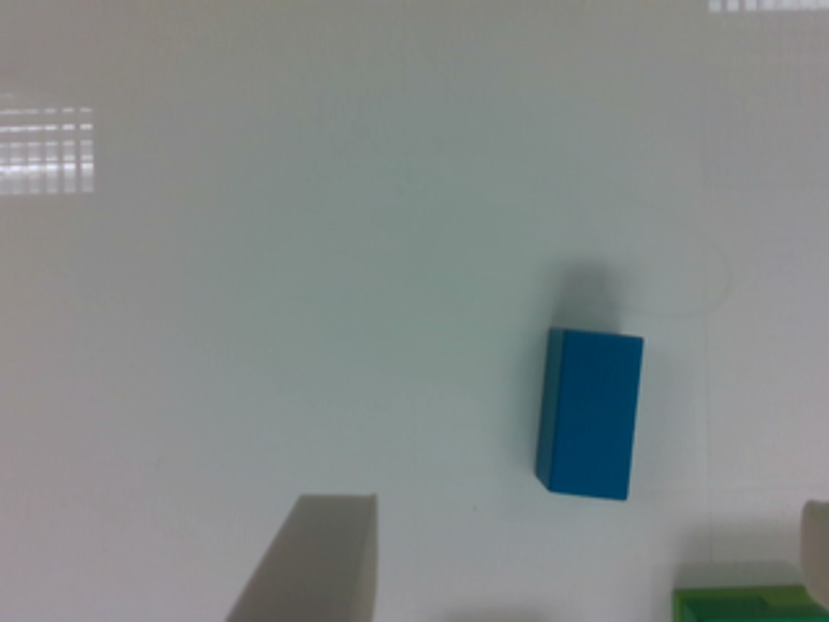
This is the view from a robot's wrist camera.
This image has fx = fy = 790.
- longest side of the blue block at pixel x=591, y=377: 5.9 centimeters
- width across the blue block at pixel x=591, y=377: 3.5 centimeters
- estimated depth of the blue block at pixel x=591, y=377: 29.2 centimeters
